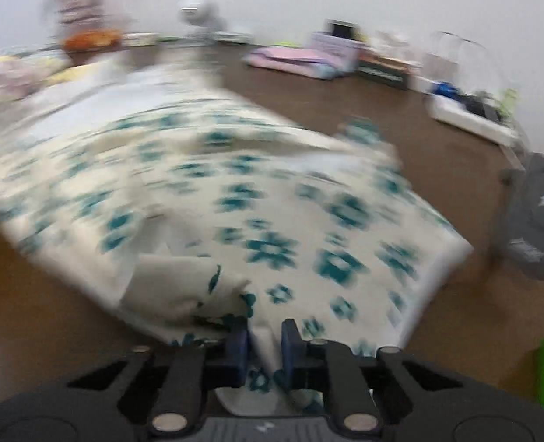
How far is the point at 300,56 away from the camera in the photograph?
1.681ft

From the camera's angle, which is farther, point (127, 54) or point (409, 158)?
point (127, 54)

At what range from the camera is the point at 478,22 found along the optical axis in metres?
0.464

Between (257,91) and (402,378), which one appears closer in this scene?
(402,378)

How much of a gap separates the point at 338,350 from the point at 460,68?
677 mm

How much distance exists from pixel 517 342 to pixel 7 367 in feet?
1.025

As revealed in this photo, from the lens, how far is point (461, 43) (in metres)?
0.508

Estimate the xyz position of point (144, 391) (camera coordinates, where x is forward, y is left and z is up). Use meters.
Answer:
(0.067, 0.031, -0.041)

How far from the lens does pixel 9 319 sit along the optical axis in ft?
0.467

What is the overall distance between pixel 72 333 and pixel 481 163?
43.6cm

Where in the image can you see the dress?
(266, 196)

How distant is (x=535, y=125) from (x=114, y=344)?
0.793m

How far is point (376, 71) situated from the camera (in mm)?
544

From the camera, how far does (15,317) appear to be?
144mm

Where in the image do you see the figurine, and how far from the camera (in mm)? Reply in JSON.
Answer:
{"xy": [196, 17], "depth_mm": 629}

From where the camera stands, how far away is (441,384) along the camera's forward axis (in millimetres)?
65

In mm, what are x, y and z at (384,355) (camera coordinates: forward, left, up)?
(80, -31, -36)

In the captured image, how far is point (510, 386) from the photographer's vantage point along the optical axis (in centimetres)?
13.6

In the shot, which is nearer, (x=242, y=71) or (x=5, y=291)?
(x=5, y=291)
